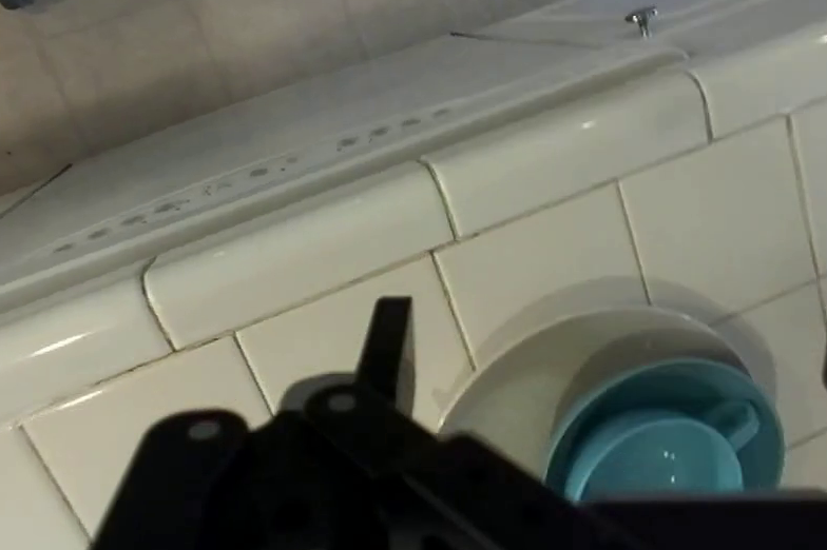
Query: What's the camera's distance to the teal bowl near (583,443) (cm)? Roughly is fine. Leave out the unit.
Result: 42
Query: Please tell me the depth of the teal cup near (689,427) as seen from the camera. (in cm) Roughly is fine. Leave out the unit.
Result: 43
